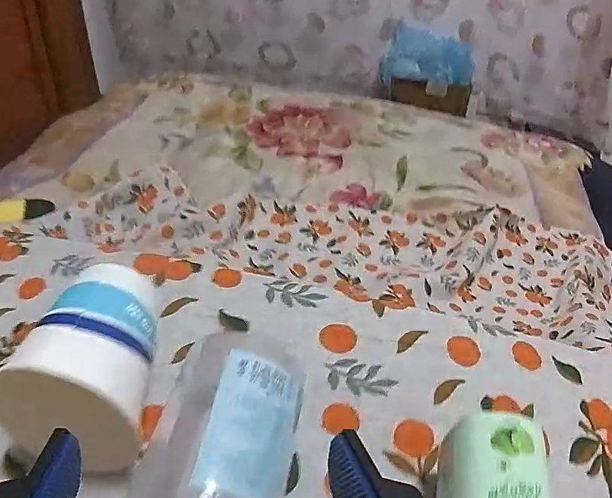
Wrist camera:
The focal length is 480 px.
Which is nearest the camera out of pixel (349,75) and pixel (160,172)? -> Pixel (160,172)
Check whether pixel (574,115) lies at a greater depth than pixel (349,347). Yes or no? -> Yes
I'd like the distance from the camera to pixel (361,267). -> About 0.723 m
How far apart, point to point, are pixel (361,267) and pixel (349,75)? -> About 1.443 m
